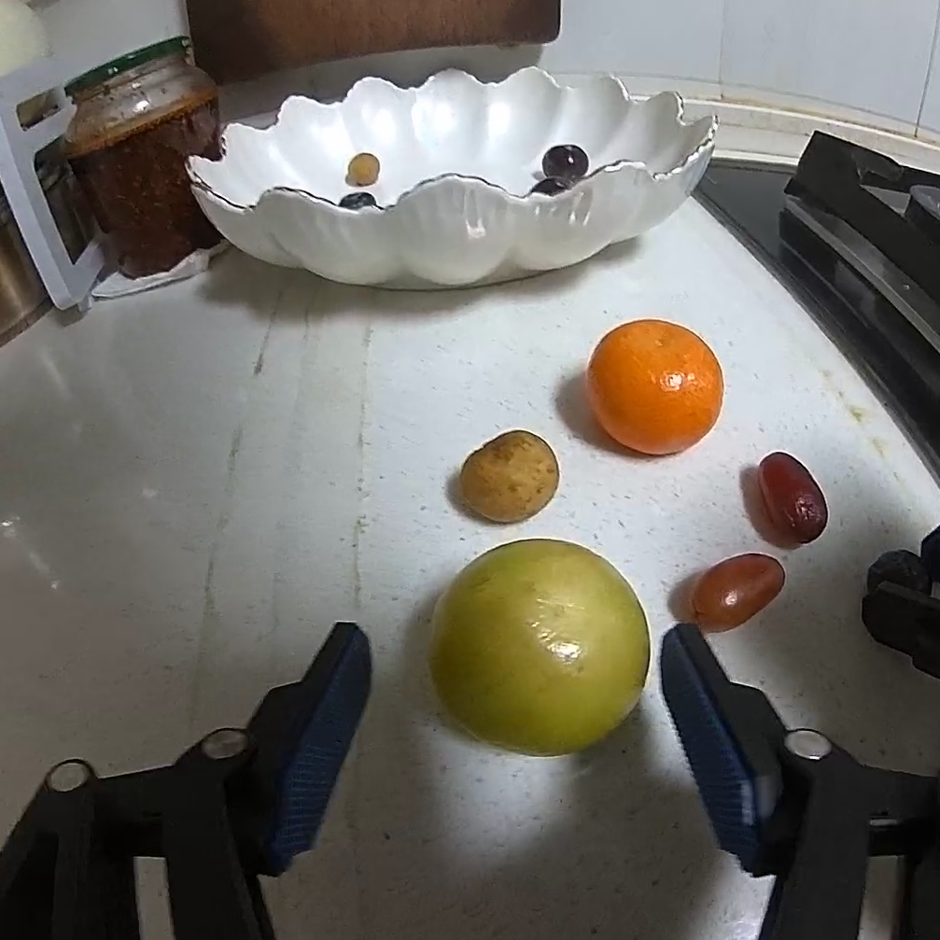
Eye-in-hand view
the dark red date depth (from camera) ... 15.8 cm
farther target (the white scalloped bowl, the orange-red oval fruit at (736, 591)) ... The white scalloped bowl
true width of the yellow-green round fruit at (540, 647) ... 4.5 cm
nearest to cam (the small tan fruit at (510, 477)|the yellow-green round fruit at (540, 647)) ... The yellow-green round fruit
